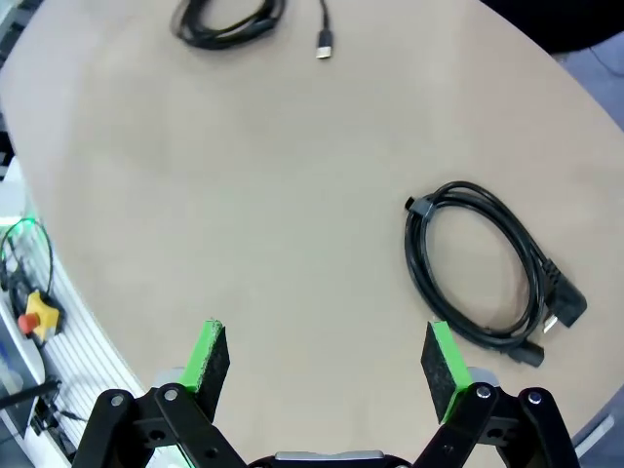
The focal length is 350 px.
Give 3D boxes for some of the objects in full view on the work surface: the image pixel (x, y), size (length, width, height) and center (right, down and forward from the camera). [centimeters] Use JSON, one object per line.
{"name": "coiled black power cable", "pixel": [512, 340], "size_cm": [18.5, 10.8, 2.2], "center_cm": [15.1, 3.5, 27.6]}

